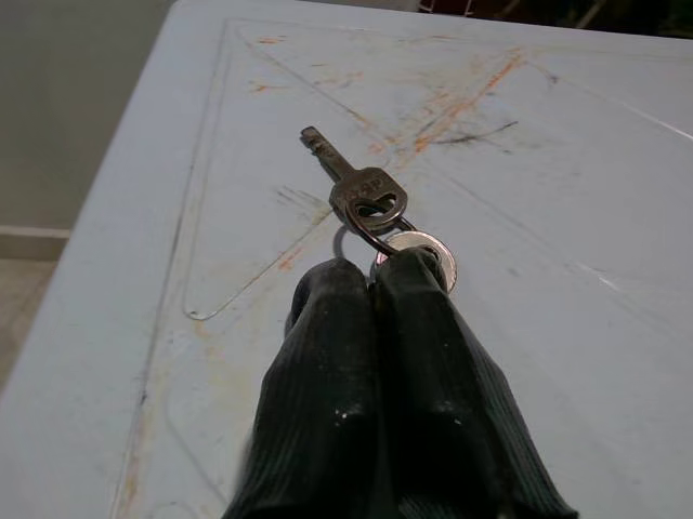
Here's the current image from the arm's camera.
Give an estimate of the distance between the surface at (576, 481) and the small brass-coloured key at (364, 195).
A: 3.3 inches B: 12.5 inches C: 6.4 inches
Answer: A: 3.3 inches
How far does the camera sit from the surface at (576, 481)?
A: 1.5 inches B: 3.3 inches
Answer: B: 3.3 inches
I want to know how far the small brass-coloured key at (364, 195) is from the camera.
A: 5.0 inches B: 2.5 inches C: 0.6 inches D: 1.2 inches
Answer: A: 5.0 inches
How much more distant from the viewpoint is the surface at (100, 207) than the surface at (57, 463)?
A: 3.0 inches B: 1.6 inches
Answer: B: 1.6 inches
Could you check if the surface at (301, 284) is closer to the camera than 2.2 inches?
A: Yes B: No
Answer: B: No
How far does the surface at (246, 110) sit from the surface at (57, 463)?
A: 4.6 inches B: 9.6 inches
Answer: A: 4.6 inches
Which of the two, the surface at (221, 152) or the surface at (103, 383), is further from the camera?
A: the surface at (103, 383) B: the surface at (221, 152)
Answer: B: the surface at (221, 152)
